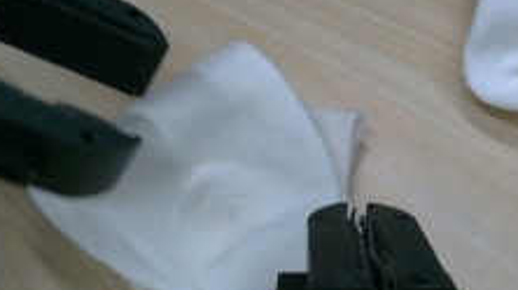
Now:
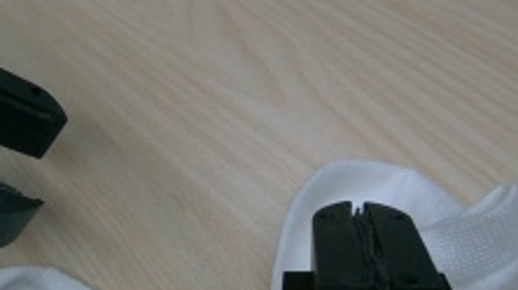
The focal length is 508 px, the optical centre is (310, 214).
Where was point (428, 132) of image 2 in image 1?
out of view
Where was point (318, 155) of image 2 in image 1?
out of view
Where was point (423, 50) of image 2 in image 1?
out of view
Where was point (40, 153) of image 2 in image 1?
moved
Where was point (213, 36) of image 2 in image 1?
out of view
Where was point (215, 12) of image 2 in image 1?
out of view
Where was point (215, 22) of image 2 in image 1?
out of view
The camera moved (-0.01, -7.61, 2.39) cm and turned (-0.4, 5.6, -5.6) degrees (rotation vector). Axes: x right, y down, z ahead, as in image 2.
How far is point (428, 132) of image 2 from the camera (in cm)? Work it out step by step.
In image 1: out of view, so can't triangulate
Depth ≈ 20.2 cm
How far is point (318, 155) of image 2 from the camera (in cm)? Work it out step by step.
In image 1: out of view, so can't triangulate
Depth ≈ 19.4 cm
